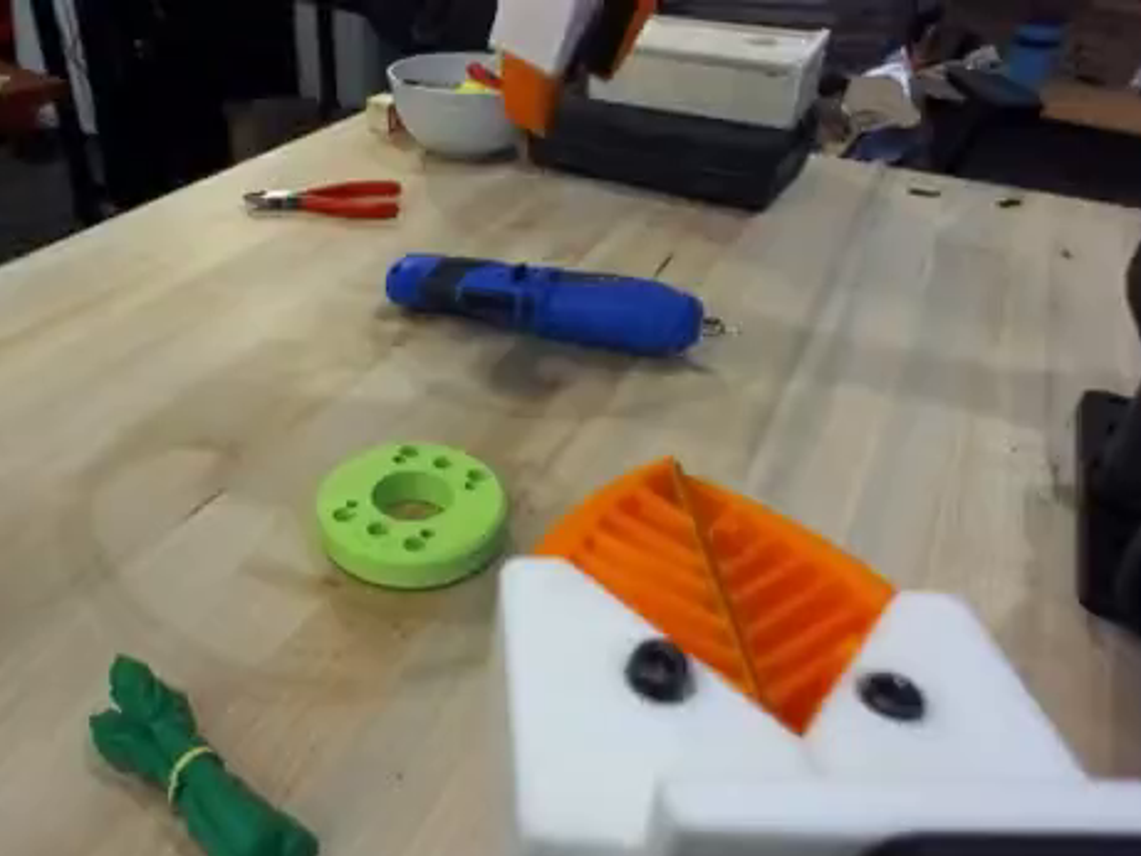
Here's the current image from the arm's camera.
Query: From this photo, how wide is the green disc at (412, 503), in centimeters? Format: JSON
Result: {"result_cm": 8.6}
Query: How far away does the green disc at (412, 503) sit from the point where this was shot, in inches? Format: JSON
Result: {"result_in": 17.5}
